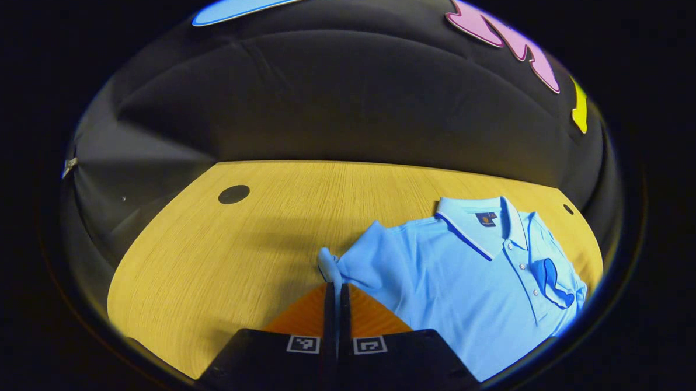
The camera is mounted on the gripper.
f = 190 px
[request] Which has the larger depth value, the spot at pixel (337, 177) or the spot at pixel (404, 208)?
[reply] The farther one is the spot at pixel (337, 177).
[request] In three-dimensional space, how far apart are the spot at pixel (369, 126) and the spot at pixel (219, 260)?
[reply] It comes to 291 millimeters.
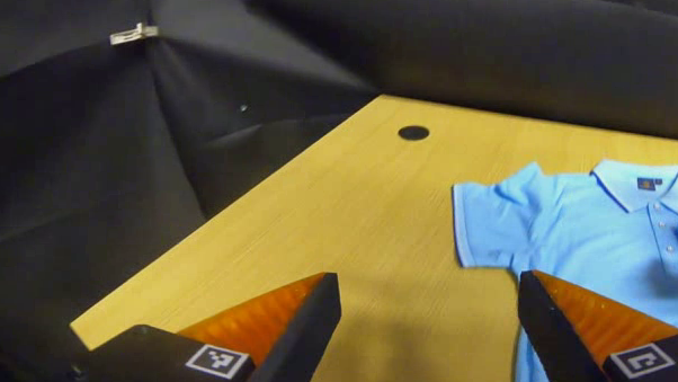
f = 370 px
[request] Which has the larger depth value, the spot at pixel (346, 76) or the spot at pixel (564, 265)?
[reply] The farther one is the spot at pixel (346, 76).
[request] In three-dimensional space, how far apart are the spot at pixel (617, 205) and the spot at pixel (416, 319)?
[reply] It comes to 304 millimeters.
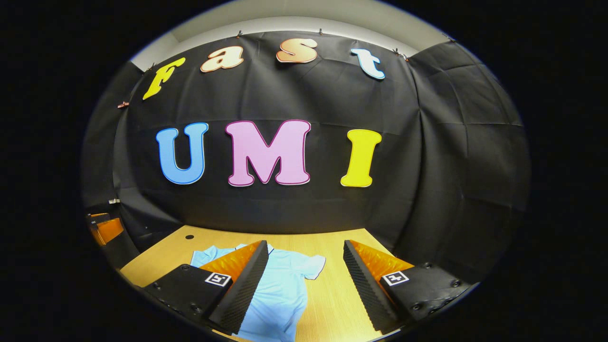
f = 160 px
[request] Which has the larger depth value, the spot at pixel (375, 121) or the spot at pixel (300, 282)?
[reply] The farther one is the spot at pixel (375, 121).
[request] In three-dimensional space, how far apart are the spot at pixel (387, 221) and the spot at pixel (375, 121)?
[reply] It comes to 616 millimeters.
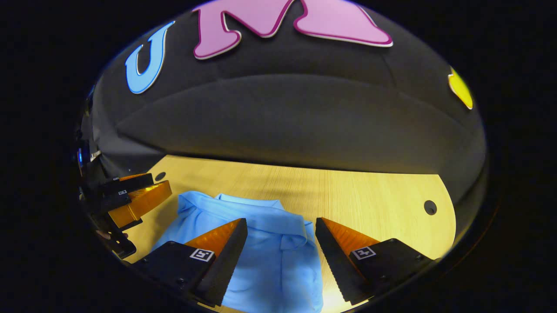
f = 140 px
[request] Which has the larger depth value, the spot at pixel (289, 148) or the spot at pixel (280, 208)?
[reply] The farther one is the spot at pixel (289, 148).
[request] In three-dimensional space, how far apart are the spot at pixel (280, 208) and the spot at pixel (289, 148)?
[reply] It comes to 148 millimeters.
